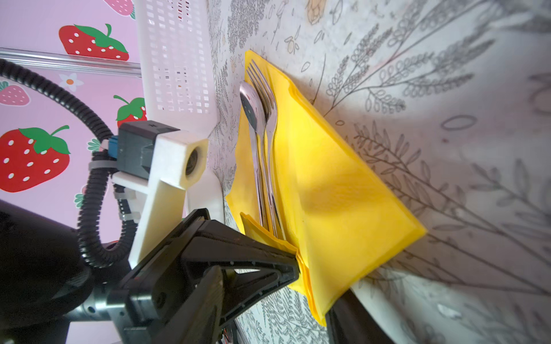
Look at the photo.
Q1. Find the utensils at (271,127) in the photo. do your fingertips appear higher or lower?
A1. Lower.

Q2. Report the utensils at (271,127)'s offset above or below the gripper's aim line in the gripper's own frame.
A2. 1.7 inches up.

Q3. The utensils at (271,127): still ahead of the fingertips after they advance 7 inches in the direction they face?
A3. No.

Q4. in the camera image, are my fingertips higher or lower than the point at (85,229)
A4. Lower.

